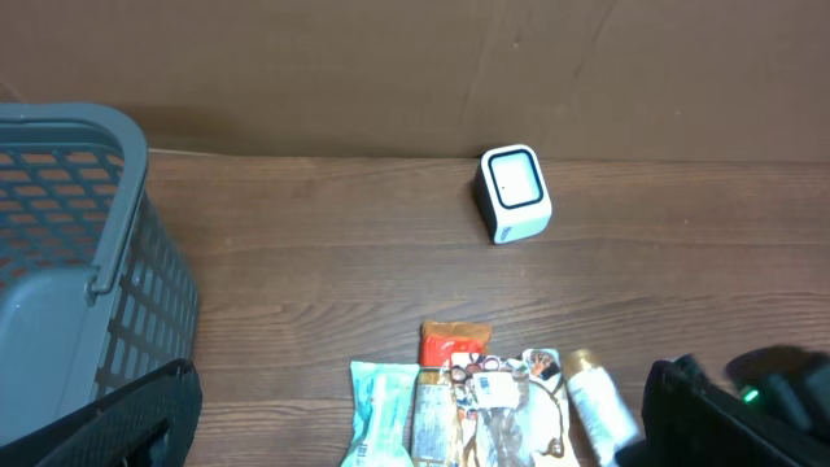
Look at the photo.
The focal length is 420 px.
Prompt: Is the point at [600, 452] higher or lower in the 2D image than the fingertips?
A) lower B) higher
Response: A

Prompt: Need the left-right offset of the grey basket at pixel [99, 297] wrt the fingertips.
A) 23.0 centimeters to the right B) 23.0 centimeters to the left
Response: B

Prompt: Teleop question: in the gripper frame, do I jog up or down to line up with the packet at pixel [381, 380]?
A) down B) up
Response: A

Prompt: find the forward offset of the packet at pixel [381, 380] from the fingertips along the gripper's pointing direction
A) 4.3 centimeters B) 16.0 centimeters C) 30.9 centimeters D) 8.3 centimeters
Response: C

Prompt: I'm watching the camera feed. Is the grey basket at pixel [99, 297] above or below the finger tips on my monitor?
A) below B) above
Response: B

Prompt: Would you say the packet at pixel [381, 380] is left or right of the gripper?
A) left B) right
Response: A

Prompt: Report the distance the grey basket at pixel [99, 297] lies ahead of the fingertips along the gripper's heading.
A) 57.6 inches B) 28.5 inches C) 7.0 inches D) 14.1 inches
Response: C

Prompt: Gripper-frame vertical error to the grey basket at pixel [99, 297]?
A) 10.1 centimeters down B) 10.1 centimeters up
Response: A

